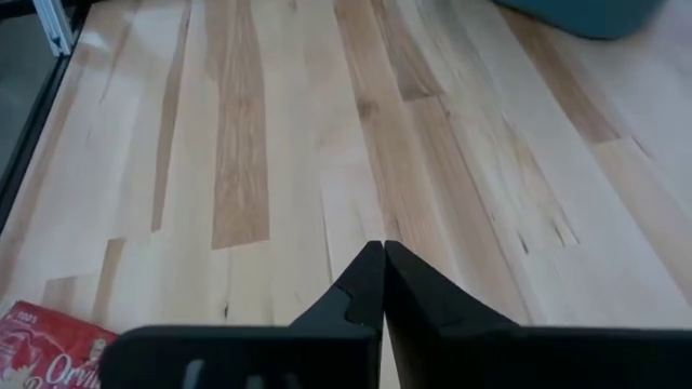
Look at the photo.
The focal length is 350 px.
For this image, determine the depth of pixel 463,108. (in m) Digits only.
0.318

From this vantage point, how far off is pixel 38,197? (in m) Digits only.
0.317

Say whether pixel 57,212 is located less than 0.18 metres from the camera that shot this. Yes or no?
No

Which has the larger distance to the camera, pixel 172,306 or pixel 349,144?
pixel 349,144

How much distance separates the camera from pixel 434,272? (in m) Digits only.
0.081

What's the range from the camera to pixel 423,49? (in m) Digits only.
0.366

